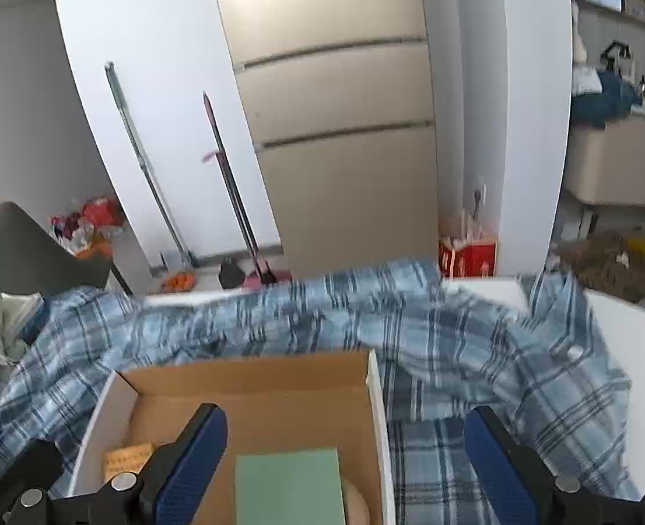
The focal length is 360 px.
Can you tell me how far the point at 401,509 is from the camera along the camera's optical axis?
192mm

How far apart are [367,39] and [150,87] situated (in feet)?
3.382

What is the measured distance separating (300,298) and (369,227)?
31.49 inches

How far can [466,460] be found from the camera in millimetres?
209

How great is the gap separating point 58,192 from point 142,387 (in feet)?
10.225

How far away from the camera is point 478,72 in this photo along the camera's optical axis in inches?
42.84

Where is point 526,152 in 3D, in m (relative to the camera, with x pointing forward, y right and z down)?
(1.008, 0.657, -0.384)

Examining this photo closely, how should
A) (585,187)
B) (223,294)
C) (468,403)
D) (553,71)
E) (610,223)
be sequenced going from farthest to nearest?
(610,223), (585,187), (553,71), (223,294), (468,403)

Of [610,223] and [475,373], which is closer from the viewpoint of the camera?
[475,373]

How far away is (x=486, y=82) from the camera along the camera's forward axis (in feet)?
3.441

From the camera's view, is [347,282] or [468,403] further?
[347,282]

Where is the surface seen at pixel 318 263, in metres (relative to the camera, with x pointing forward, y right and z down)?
(1.236, -0.015, 0.004)

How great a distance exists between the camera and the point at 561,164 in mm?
1008

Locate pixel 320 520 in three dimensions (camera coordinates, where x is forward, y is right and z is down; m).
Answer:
(0.173, -0.003, 0.151)

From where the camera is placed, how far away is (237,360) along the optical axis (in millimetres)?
273

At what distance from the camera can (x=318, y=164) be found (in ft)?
3.340

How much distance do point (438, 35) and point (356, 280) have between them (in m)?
1.296

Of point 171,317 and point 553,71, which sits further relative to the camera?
point 553,71

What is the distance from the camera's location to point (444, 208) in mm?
1629

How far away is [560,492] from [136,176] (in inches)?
73.54

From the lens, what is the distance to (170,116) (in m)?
1.410

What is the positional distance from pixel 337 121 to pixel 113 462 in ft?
3.050

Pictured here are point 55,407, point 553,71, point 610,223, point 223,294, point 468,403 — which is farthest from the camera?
point 610,223
